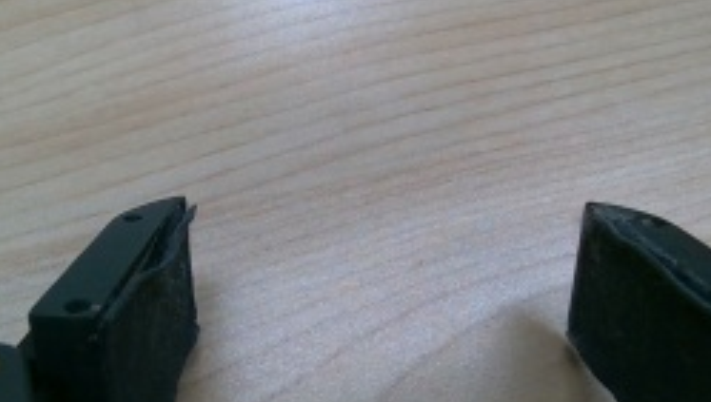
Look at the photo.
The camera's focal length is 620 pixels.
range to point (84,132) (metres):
0.121
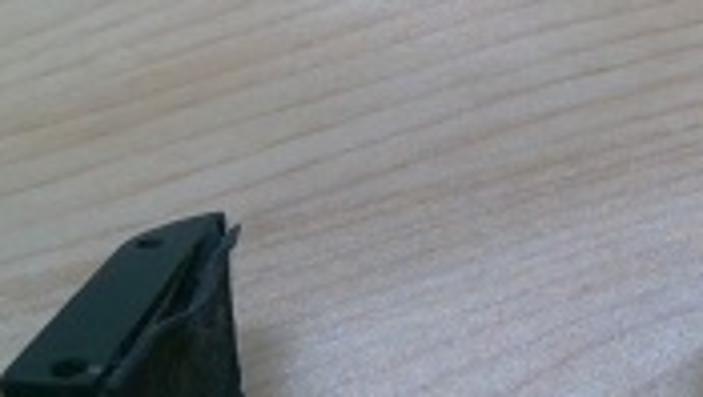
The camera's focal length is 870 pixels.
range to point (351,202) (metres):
0.117
